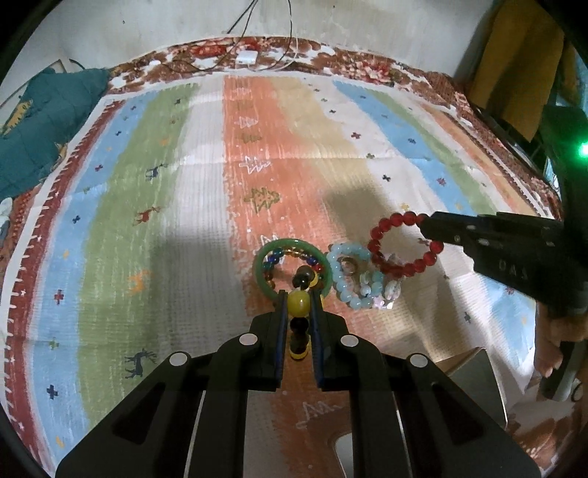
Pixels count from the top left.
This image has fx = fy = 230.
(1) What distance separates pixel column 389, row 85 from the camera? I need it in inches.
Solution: 26.3 inches
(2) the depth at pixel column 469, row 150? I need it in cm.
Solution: 51.2 centimeters
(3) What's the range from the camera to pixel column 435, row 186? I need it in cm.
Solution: 33.7 centimeters
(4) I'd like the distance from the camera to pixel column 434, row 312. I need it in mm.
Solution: 208 millimeters
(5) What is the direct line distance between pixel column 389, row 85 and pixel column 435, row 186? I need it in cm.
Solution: 62.0 centimeters
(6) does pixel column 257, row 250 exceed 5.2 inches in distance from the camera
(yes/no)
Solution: Yes
